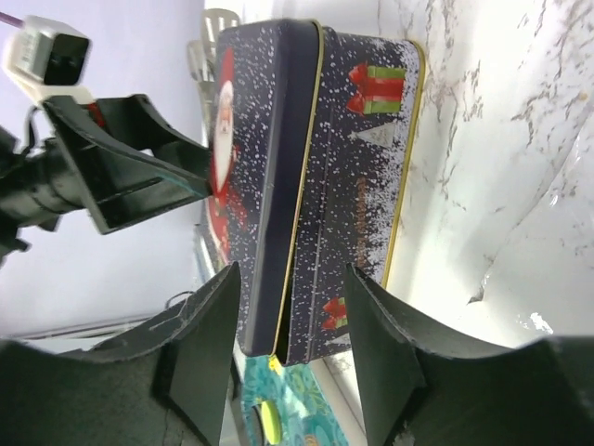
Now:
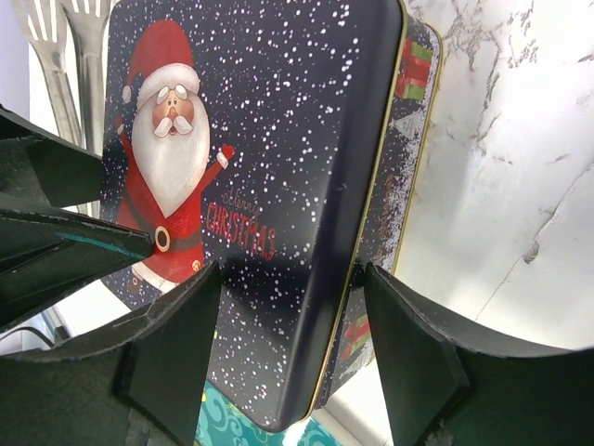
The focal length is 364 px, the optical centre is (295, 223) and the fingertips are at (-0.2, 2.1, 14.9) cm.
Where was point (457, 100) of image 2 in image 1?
[429, 147]
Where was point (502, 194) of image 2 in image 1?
[458, 237]
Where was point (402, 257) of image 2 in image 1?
[391, 279]
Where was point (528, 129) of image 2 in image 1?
[476, 179]
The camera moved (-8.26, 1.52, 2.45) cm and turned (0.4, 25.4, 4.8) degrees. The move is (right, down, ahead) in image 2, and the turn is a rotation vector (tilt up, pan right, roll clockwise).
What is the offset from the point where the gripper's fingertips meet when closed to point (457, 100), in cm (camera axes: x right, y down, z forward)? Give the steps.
Match in image 1: (429, 147)
Lens distortion: small
With the camera's turn undone = (429, 147) rotated by (-0.4, -25.4, -4.8) degrees = (256, 150)
Disparity in x = 256 - 457 = -201 px
Pixels from centre = 256 - 295 = -39 px
Depth = (focal length * move right - pixels from centre * move ahead) / disparity = (364 * (-8.26) - (-39) * 2.45) / (-201) = (-3006.64 - (-95.55)) / (-201) = -2911.09 / (-201) = 14.5 cm
Right of the camera = (x - centre x) * depth / focal length = (457 - 295) * 14.5 / 364 = 6.5 cm
Down from the camera = (y - centre y) * depth / focal length = (100 - 223) * 14.5 / 364 = -4.9 cm
Offset = (right, down, depth) - fingertips = (6.5, -4.9, 14.5) - (-0.2, 2.1, 14.9) = (6.7, -7.0, -0.4) cm
Between the fingers? no
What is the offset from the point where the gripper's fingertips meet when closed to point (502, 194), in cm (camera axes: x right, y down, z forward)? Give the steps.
Match in image 1: (458, 237)
Lens distortion: small
With the camera's turn undone = (458, 237) rotated by (-0.4, -25.4, -4.8) degrees = (288, 232)
Disparity in x = 288 - 502 = -214 px
Pixels from centre = 288 - 295 = -7 px
Depth = (focal length * move right - pixels from centre * move ahead) / disparity = (364 * (-8.26) - (-7) * 2.45) / (-214) = (-3006.64 - (-17.15)) / (-214) = -2989.49 / (-214) = 14.0 cm
Right of the camera = (x - centre x) * depth / focal length = (502 - 295) * 14.0 / 364 = 8.0 cm
Down from the camera = (y - centre y) * depth / focal length = (194 - 223) * 14.0 / 364 = -1.1 cm
Offset = (right, down, depth) - fingertips = (8.0, -1.1, 14.0) - (-0.2, 2.1, 14.9) = (8.2, -3.2, -0.9) cm
Between the fingers? no
